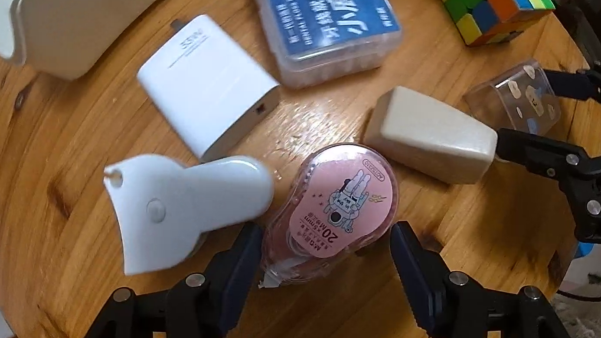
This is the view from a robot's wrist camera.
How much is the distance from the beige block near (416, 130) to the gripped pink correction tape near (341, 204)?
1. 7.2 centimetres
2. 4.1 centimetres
2. 4.1 centimetres
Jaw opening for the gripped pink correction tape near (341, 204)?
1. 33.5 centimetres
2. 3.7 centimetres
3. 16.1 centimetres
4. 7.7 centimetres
2. 3.7 centimetres
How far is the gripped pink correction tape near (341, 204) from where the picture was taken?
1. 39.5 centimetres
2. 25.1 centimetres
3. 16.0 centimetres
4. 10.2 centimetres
4. 10.2 centimetres
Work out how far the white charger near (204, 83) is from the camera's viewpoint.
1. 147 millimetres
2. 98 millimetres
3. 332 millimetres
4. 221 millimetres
2. 98 millimetres
